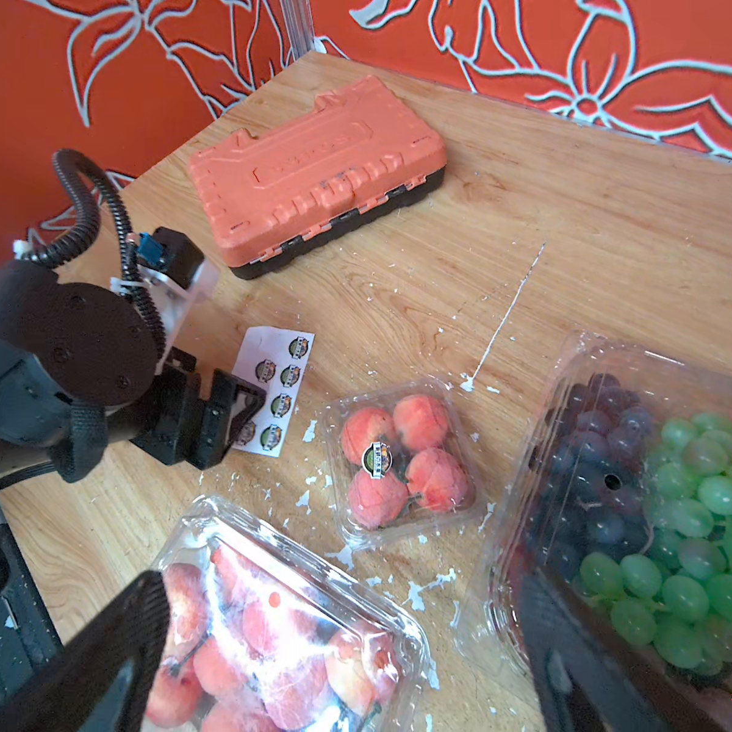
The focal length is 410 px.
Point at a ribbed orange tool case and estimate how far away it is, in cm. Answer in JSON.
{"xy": [291, 186], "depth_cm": 44.4}
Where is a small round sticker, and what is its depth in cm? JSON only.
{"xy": [270, 435], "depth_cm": 36.2}
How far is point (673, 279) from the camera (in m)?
0.372
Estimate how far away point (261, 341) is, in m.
0.417
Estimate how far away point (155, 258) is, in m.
0.244
